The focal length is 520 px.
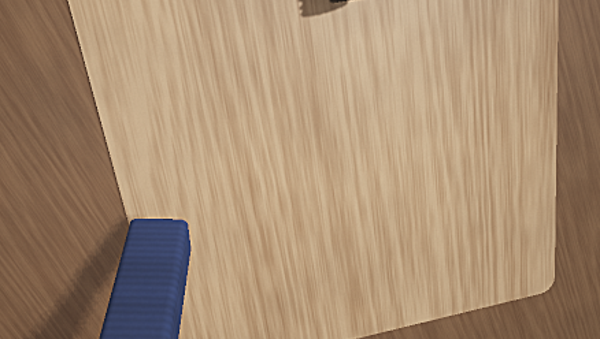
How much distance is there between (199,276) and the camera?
0.322m

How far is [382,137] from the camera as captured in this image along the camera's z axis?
32.4 cm

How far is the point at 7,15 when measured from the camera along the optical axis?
257 millimetres

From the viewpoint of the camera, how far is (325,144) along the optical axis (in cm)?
31.7

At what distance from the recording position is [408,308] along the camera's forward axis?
36.6 centimetres

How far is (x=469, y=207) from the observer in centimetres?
35.3

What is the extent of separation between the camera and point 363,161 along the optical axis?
326 mm

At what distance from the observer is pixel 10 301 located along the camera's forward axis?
300 mm
